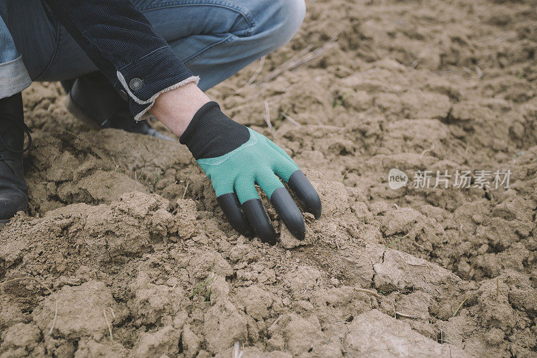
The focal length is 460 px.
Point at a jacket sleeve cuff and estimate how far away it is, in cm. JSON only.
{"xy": [151, 79], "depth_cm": 55.2}
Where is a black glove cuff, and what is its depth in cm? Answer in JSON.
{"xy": [213, 133], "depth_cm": 58.4}
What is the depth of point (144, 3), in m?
0.68
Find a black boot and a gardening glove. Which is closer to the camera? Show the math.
Black boot: at (102, 105), depth: about 77.4 cm
Gardening glove: at (246, 170), depth: about 58.3 cm
Compare the depths: 58.3 < 77.4
Closer: gardening glove
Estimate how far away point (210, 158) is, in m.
0.59
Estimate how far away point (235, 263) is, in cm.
56.6
